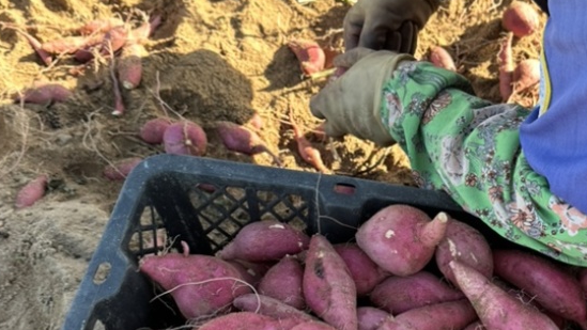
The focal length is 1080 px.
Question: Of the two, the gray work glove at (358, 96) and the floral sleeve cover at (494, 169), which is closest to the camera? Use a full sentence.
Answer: In the depth comparison of the gray work glove at (358, 96) and the floral sleeve cover at (494, 169), the closer one is the floral sleeve cover.

